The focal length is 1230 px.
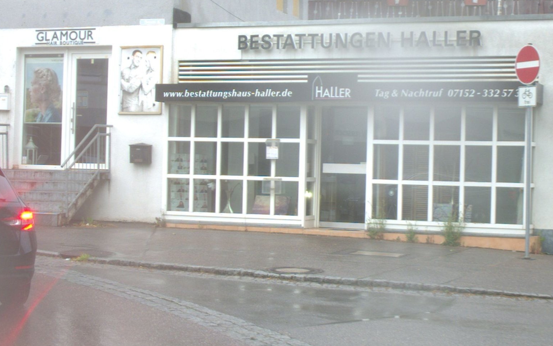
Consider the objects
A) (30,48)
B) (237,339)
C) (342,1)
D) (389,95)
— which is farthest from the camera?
(342,1)

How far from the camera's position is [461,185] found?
66.4ft

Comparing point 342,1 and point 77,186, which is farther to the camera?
point 342,1

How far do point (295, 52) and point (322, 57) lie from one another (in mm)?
516

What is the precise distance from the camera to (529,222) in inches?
793

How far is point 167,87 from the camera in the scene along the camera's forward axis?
22780 millimetres

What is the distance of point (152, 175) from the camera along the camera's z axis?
22865 mm

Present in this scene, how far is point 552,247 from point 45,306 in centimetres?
1125

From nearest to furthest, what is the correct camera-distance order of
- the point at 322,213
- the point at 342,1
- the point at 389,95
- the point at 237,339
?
the point at 237,339
the point at 389,95
the point at 322,213
the point at 342,1

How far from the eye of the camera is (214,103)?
22.0m

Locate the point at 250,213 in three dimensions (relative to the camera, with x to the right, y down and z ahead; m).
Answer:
(-0.45, 0.71, 21.73)

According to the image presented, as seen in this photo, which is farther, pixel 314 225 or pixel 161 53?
pixel 161 53

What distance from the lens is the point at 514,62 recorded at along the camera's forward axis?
20.7 meters

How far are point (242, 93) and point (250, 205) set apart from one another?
2290 mm

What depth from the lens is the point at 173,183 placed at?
22324 millimetres

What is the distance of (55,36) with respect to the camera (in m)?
23.7

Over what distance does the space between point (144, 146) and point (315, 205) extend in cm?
360

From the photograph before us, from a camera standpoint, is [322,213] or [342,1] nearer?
[322,213]

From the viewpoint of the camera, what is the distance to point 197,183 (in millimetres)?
22386

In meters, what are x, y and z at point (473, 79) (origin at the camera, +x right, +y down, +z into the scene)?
(3.39, -1.60, 21.32)

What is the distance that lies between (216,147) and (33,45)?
4252mm

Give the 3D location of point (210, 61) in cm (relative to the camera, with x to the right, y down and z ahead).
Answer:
(-122, -204, 2278)

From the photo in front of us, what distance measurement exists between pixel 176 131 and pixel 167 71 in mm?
1216
